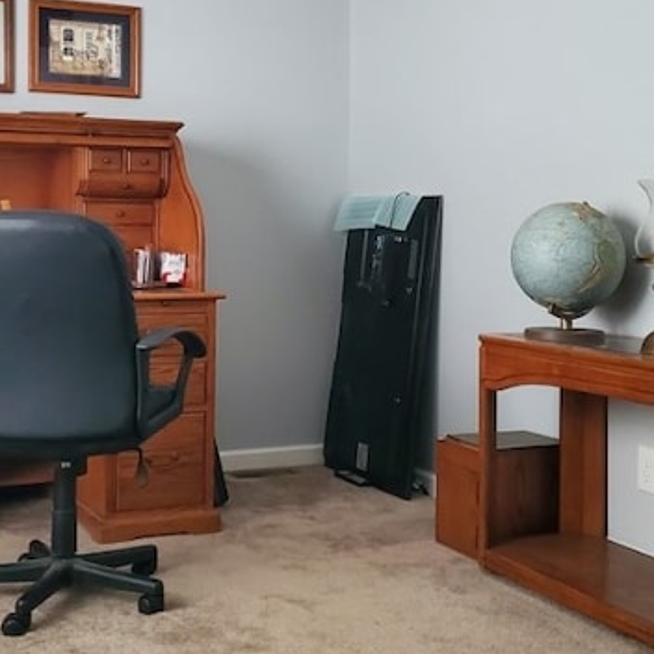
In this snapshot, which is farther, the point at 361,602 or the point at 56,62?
the point at 56,62

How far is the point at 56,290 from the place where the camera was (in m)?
2.70

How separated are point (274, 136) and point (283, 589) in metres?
2.03

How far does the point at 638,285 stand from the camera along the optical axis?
3327mm

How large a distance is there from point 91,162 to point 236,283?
880 millimetres

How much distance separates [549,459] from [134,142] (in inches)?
68.6

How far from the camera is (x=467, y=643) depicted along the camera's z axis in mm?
2797

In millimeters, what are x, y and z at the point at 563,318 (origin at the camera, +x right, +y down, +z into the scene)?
(664, -26, 3292)

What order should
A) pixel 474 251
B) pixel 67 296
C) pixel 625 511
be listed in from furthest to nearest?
pixel 474 251 > pixel 625 511 > pixel 67 296

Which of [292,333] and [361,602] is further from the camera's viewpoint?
[292,333]

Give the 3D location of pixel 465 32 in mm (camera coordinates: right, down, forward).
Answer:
(486, -1032, 4012)

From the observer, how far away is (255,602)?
9.99ft

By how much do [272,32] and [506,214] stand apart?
132 cm

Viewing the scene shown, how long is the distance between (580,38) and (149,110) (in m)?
1.66

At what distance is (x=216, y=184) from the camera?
447 centimetres

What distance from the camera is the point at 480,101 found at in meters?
3.95

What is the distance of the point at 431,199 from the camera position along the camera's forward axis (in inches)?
165

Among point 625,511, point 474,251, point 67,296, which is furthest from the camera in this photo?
point 474,251

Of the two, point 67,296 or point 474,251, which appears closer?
point 67,296

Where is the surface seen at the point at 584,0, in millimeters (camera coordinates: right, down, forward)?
(777, -983, 3460)

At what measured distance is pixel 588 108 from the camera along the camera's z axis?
137 inches

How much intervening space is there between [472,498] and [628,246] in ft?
2.80

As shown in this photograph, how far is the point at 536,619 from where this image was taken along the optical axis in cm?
297
